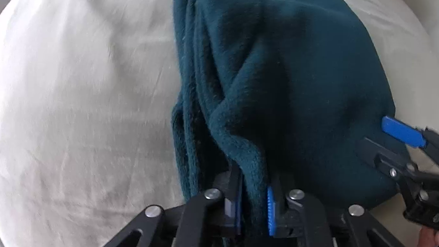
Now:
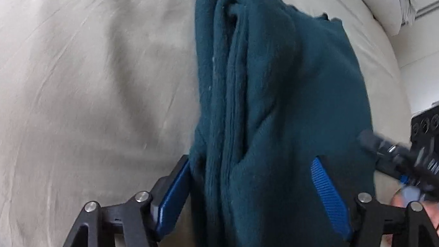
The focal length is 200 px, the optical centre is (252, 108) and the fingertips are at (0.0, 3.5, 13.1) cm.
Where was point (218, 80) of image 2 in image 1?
[187, 50]
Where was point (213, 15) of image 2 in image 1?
[185, 12]
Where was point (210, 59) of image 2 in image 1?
[182, 39]
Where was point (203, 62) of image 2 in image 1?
[179, 43]
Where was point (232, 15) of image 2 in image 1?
[194, 7]
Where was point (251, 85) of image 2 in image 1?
[213, 48]
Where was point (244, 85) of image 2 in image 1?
[207, 49]
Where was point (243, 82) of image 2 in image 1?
[205, 47]
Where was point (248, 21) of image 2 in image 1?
[202, 6]
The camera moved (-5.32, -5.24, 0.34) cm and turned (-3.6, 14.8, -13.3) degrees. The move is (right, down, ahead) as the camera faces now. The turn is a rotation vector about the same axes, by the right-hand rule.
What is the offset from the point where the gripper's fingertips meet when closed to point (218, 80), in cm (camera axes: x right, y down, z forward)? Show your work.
Match in image 1: (187, 50)
Lens distortion: small
Corrected for the turn = (187, 50) rotated by (3.6, -14.8, 13.3) degrees = (141, 6)
Shift in x = 141 − 218 = -77 px
Pixels from centre = 141 − 252 = -111 px
Depth = (focal length × move right − pixels from centre × move ahead) / shift = (200 × (-5.32) − (-111) × 0.34) / (-77) = (-1064 − (-37.74)) / (-77) = -1026.26 / (-77) = 13.3 cm
Right of the camera = (x − centre x) × depth / focal length = (218 − 252) × 13.3 / 200 = -2.3 cm
Down from the camera = (y − centre y) × depth / focal length = (80 − 108) × 13.3 / 200 = -1.9 cm
Offset = (right, down, depth) − fingertips = (-2.3, -1.9, 13.3) − (0.0, 3.5, 13.1) = (-2.3, -5.4, 0.2) cm
Between the fingers? no
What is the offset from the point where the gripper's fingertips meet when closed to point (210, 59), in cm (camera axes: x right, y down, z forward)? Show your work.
Match in image 1: (182, 39)
Lens distortion: small
Corrected for the turn = (182, 39) rotated by (3.6, -14.8, 13.3) degrees = (138, -9)
Shift in x = 138 − 210 = -72 px
Pixels from centre = 138 − 252 = -114 px
Depth = (focal length × move right − pixels from centre × move ahead) / shift = (200 × (-5.32) − (-114) × 0.34) / (-72) = (-1064 − (-38.76)) / (-72) = -1025.24 / (-72) = 14.2 cm
Right of the camera ≈ -3.1 cm
Down from the camera ≈ -3.6 cm
Offset = (right, down, depth) − fingertips = (-3.1, -3.6, 14.2) − (0.0, 3.5, 13.1) = (-3.1, -7.1, 1.1) cm
Between the fingers? no
